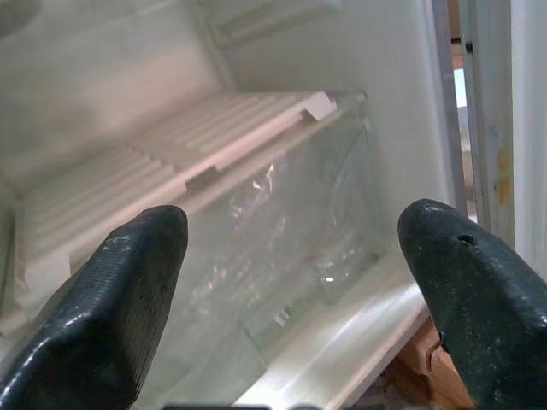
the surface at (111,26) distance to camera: 18 inches
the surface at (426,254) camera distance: 3 inches
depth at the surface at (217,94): 21 inches
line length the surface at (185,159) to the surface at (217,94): 10 inches
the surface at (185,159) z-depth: 13 inches
